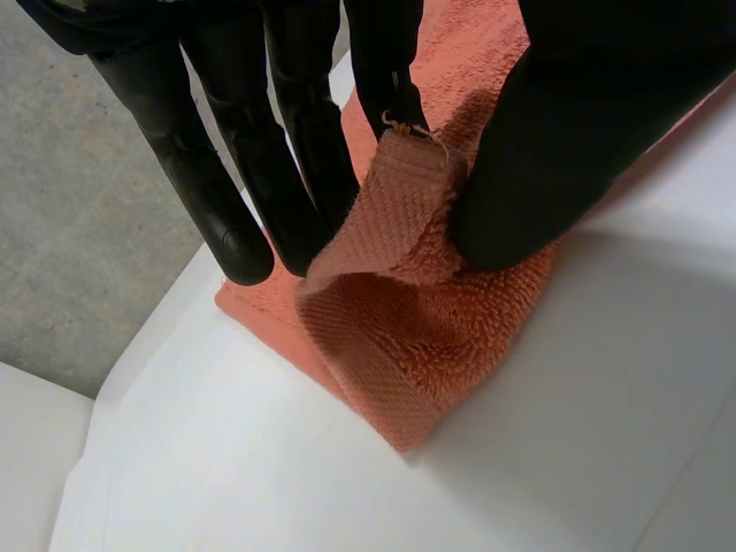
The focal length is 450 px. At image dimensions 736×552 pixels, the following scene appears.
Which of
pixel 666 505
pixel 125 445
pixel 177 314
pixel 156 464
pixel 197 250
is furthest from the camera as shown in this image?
pixel 197 250

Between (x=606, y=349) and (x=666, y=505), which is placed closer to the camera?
(x=666, y=505)

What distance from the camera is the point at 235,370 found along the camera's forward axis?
0.25 m

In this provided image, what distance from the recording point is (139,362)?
437 mm

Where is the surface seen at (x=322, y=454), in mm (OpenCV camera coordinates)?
(-16, 59, 153)

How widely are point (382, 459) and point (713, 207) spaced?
10.5 cm

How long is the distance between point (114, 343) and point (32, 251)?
0.13m

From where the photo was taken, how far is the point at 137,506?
0.798 feet

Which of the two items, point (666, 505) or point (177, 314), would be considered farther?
point (177, 314)

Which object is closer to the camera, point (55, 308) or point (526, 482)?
point (526, 482)

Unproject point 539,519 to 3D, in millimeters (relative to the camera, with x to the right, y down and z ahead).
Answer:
(34, 48, 90)

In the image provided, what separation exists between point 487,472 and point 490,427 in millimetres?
11

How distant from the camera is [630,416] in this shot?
89 mm

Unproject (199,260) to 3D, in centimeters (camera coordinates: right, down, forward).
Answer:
(-18.9, -2.2, 50.3)

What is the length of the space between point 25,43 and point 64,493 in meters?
0.42

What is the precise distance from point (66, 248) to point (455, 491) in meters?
0.53

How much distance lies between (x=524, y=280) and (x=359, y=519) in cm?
7.9

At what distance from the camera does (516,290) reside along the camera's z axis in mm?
115

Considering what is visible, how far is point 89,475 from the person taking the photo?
34.5cm

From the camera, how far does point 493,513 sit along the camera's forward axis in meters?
0.10

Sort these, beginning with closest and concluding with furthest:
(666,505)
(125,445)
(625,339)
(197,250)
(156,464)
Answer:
(666,505) < (625,339) < (156,464) < (125,445) < (197,250)

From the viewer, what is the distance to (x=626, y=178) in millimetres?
123

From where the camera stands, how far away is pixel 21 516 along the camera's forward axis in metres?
0.33
